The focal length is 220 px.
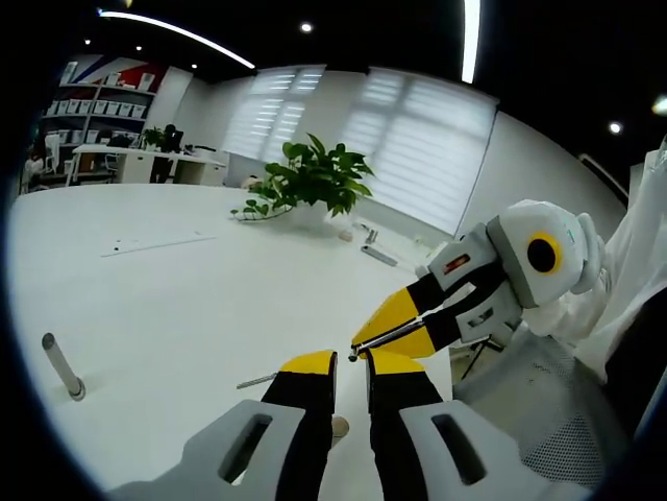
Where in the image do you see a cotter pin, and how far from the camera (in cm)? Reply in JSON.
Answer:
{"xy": [385, 336], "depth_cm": 13.4}

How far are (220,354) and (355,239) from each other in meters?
0.852

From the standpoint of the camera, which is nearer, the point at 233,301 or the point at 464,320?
the point at 464,320

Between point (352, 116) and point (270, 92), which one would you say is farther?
point (270, 92)

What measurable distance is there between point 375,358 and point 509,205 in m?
2.513

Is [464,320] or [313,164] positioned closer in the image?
[464,320]

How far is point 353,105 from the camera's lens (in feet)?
7.452

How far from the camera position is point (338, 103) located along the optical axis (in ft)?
7.661

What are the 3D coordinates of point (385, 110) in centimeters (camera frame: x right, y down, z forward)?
(44.0, -169.3, 215.6)

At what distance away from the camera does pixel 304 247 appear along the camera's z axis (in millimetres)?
641

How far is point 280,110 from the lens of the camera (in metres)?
2.644

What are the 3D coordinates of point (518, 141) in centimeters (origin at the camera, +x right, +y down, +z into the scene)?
(191.7, -127.3, 166.7)

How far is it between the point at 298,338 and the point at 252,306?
87 millimetres

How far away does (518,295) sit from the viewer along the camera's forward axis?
0.430ft

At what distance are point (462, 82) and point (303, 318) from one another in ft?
9.551

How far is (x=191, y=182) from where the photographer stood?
2390 millimetres

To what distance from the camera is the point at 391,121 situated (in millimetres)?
2154

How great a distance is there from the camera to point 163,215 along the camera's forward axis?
434mm
